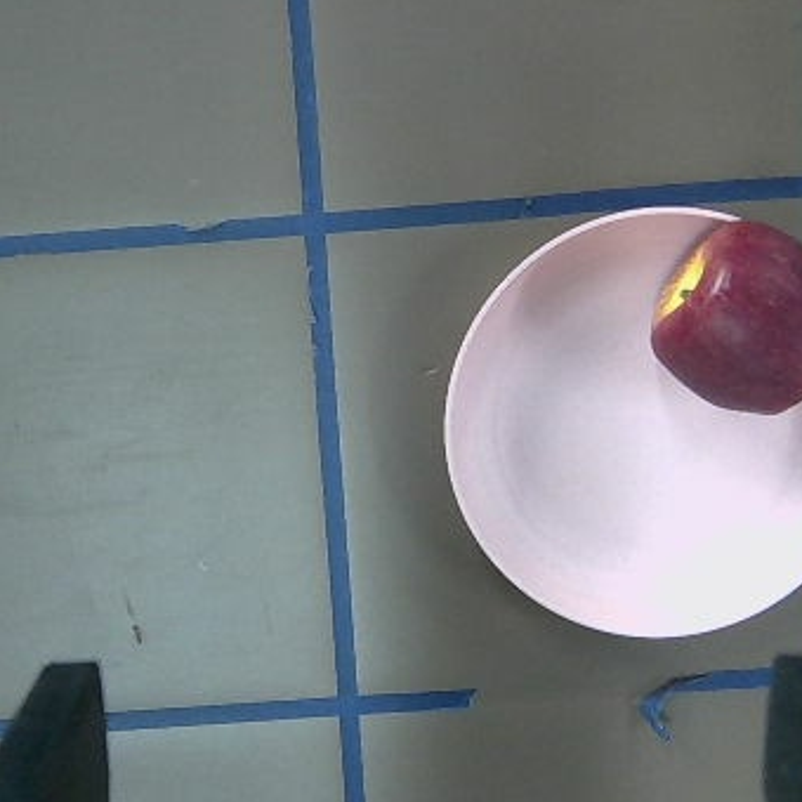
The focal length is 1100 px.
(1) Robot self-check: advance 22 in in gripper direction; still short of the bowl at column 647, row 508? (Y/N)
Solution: N.
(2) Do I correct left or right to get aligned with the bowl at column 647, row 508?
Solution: right
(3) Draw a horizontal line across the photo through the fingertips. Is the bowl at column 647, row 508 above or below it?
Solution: Above.
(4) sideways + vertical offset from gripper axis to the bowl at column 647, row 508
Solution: Right: 4.7 in, down: 3.1 in.
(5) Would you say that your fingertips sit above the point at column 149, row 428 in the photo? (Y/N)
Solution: N.
